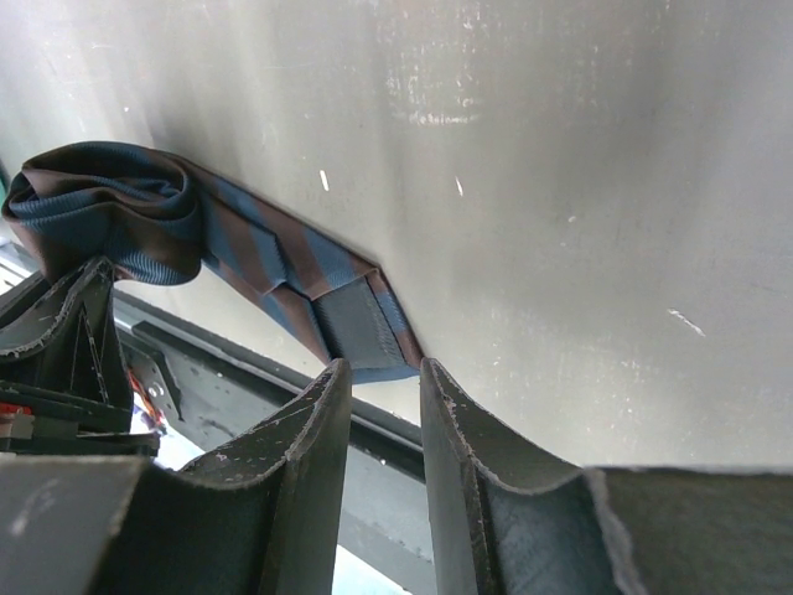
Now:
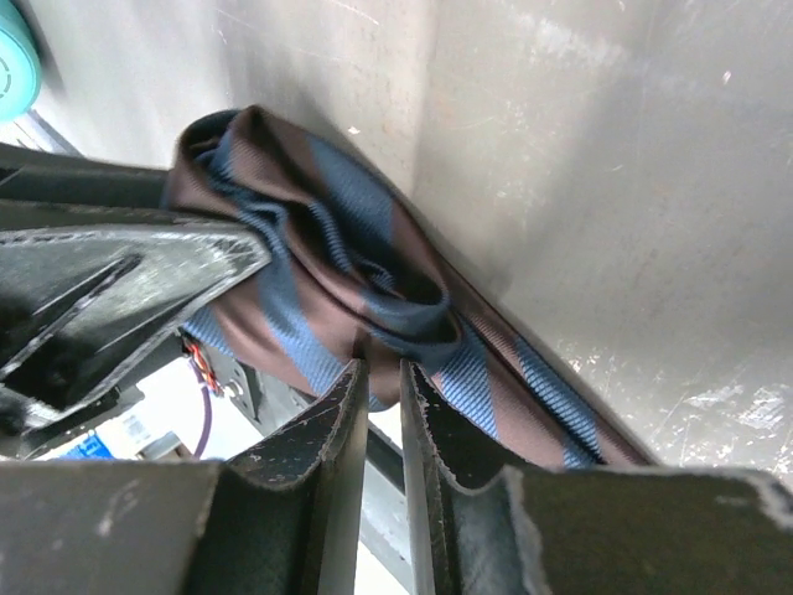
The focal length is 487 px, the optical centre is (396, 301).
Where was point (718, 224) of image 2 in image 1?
[213, 56]
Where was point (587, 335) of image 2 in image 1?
[226, 149]
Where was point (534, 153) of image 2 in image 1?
[169, 69]
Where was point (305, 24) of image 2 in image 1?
[93, 66]
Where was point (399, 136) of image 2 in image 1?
[138, 98]
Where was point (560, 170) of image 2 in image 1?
[177, 70]
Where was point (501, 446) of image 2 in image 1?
on the gripper
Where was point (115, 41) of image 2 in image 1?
[35, 140]
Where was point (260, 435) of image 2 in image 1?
[194, 446]
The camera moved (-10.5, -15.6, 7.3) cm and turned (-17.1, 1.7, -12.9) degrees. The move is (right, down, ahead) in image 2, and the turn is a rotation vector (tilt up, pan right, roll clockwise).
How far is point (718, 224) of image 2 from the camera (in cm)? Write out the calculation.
Same point in image 1: (213, 56)
Lens distortion: small
Without the rotation = (213, 56) rotated by (17.1, -1.7, 12.9) degrees = (242, -221)
Disparity in x = 242 - 718 = -476 px
Pixels from centre = 242 - 396 = -154 px
Depth = (focal length * move right - pixels from centre * move ahead) / disparity = (487 * (-10.5) - (-154) * 7.3) / (-476) = (-5113.5 - (-1124.2)) / (-476) = -3989.3 / (-476) = 8.4 cm
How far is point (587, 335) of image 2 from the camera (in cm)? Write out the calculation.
Same point in image 1: (226, 149)
Lens distortion: small
Without the rotation = (226, 149) rotated by (17.1, -1.7, 12.9) degrees = (243, -80)
Disparity in y = -80 - 335 = -415 px
Pixels from centre = -80 - 301 = -381 px
Depth = (focal length * move down - pixels from centre * move ahead) / disparity = (487 * (-15.6) - (-381) * 7.3) / (-415) = (-7597.2 - (-2781.3)) / (-415) = -4815.9 / (-415) = 11.6 cm
